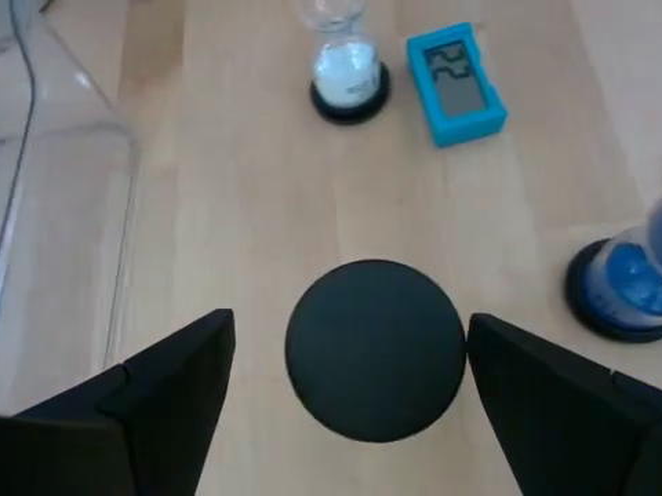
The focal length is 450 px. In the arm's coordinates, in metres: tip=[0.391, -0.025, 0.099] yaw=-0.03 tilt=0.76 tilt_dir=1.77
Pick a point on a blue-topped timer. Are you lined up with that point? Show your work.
Blue-topped timer: at (464, 108)
Where the gripper would land if lowered straight down: (350, 333)
Offset right in the image ≈ 0.052 m
Offset up in the image ≈ 0.130 m
Image right, in the arm's axes = (cos(yaw), sin(yaw)) = (cos(-0.03), sin(-0.03)) = (1.000, -0.030)
Image up, in the arm's axes = (-sin(yaw), cos(yaw)) = (0.030, 1.000)
Move = offset right * image right + offset up * image up = 0.052 * (1.000, -0.030) + 0.130 * (0.030, 1.000) = (0.056, 0.128) m
New position = tip + move = (0.391, -0.025) + (0.056, 0.128) = (0.447, 0.103) m
Distance to move = sqrt(0.056^2 + 0.128^2) = 0.140 m
Lined up (within 0.02 m)? 0.140 >= 0.02, so no
